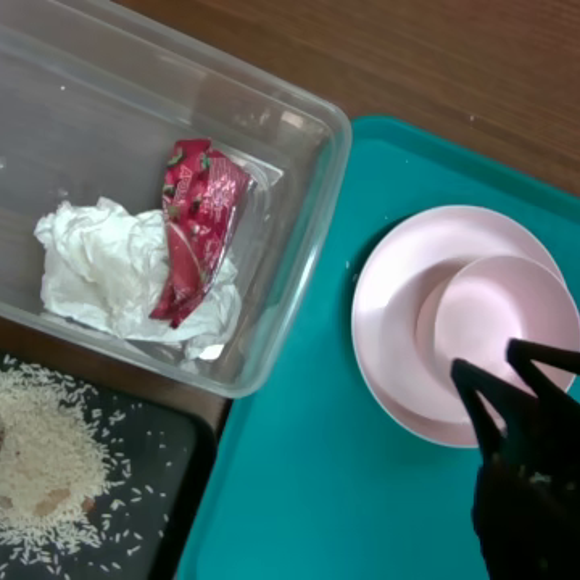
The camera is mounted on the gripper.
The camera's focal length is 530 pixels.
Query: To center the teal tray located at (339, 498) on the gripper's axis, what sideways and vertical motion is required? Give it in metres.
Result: 0.086 m to the right, then 0.245 m down.
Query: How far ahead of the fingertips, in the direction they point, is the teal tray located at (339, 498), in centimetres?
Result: 21.8 cm.
